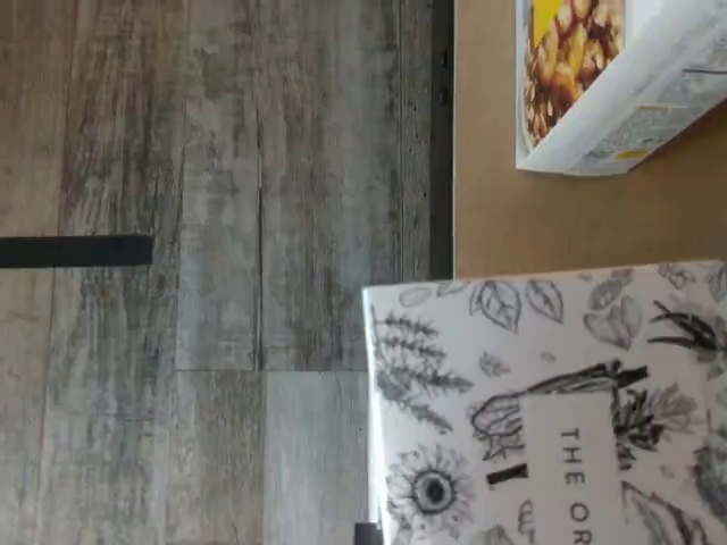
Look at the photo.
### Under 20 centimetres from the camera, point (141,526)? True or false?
false

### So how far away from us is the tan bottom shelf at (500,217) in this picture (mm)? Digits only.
351

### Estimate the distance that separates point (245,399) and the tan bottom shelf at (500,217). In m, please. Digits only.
0.180

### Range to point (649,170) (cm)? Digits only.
35.8

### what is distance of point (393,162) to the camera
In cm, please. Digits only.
43.1

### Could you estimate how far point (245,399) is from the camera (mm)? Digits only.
401

